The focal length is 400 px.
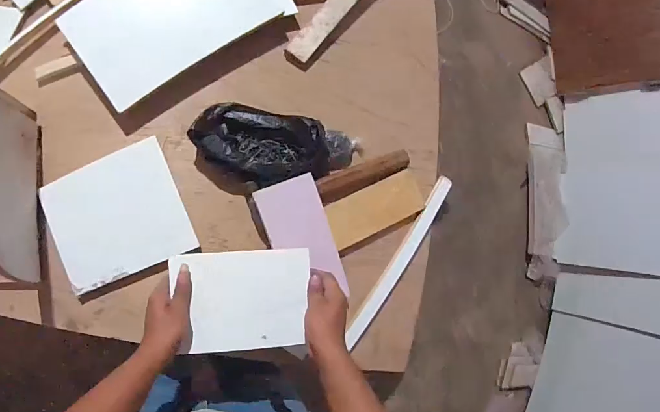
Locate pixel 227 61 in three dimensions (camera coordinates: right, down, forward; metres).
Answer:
(-0.178, -0.277, 0.703)

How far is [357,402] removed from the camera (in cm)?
46.6

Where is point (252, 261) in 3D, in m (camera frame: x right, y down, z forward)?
(-0.113, 0.081, 0.573)

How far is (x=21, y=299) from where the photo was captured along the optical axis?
1.803ft

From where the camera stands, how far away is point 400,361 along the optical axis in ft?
2.493

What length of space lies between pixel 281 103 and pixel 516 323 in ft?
5.160

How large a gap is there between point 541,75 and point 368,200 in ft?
5.867

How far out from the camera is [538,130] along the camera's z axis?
181.0 cm

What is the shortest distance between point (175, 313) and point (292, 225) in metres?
0.241

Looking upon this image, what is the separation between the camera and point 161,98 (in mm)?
663

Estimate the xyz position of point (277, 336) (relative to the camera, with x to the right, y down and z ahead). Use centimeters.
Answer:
(-7.5, 19.6, 57.6)

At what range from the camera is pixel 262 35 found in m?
0.714

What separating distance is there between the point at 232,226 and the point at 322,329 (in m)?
0.253

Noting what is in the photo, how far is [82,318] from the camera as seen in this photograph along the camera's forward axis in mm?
575

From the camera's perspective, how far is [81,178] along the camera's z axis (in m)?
0.580

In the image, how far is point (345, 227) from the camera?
69.3 centimetres
